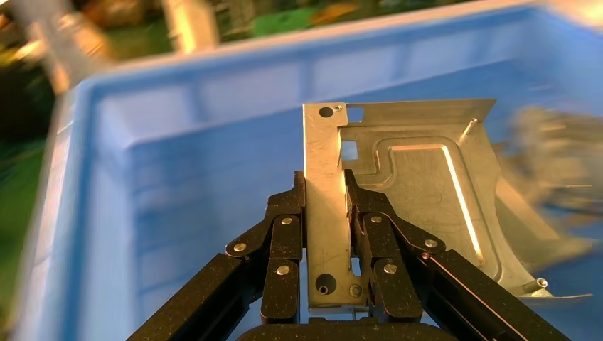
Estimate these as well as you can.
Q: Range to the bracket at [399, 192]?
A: 167 mm
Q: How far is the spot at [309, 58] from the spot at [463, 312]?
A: 263 mm
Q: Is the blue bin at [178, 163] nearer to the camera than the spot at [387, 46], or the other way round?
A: The blue bin at [178, 163]
